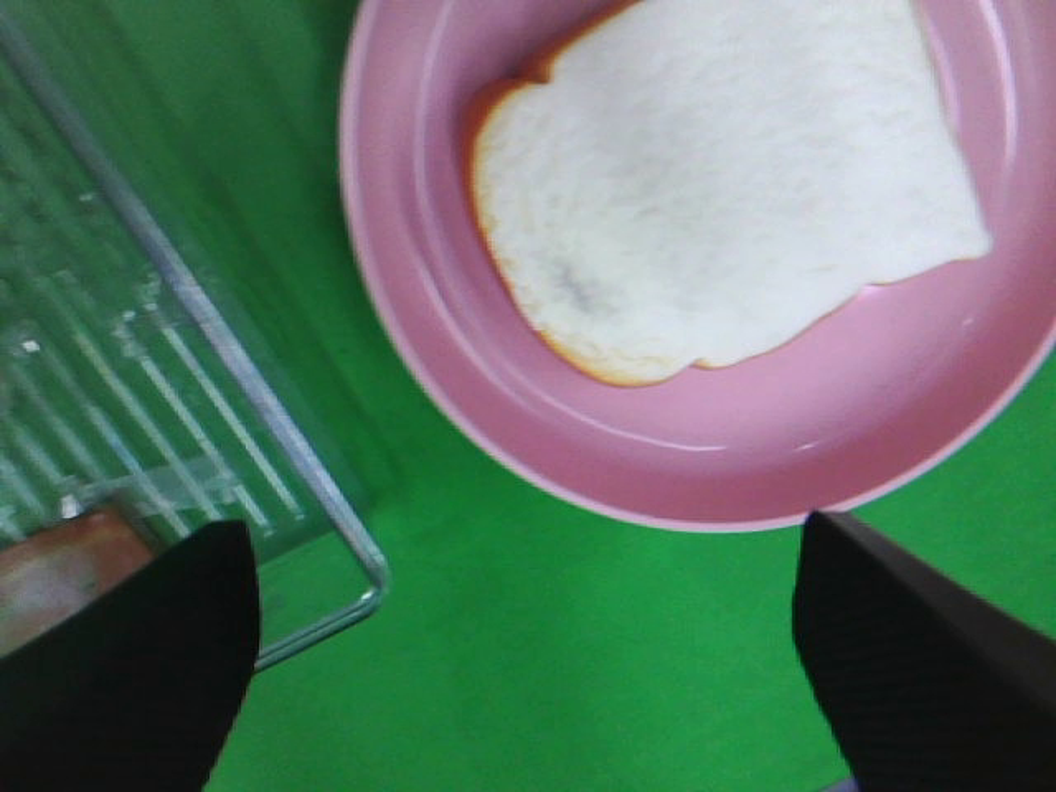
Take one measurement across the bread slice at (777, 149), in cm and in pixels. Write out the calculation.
True span: about 12.6 cm
Opposite edges: (488, 244), (939, 97)
Apparent span = sqrt((939 - 488)^2 + (244 - 97)^2) = 474 px
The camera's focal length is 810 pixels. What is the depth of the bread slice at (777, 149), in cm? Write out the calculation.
Distance from the camera = focal length * true span / apparent span = 810 * 12.6 / 474 = 21.5 cm
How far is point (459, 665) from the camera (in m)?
0.284
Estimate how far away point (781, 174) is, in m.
0.218
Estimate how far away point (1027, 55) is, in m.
0.226
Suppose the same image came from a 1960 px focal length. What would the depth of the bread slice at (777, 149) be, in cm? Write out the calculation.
Distance from the camera = focal length * true span / apparent span = 1960 * 12.6 / 474 = 52.1 cm
